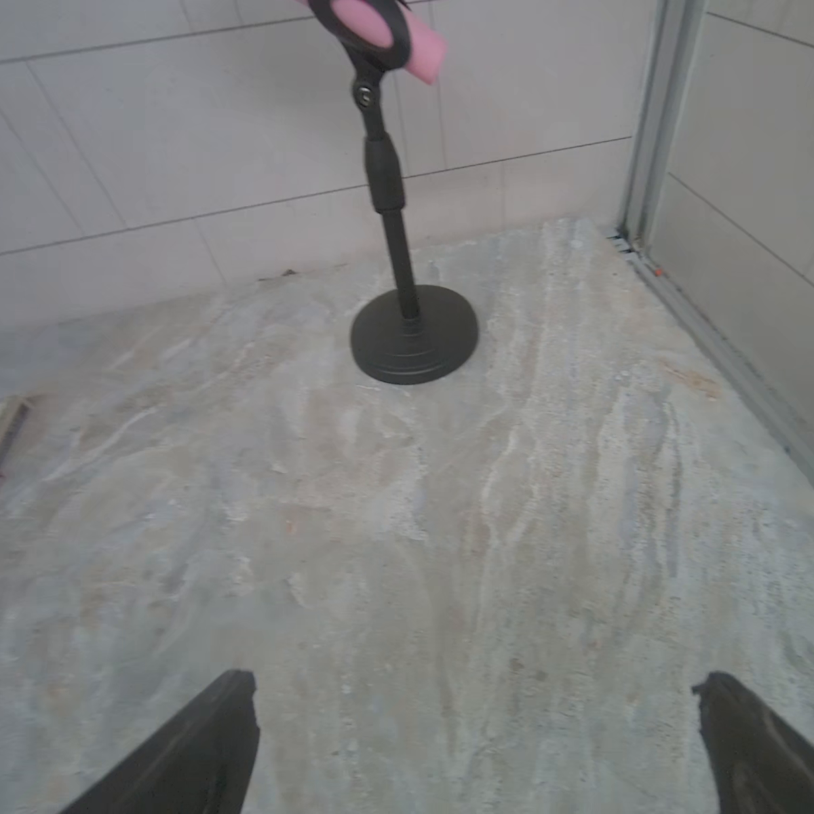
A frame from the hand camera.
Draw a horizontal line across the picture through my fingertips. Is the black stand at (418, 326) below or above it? above
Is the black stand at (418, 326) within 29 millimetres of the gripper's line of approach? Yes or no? no
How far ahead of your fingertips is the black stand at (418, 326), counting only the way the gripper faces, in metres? 0.344 metres
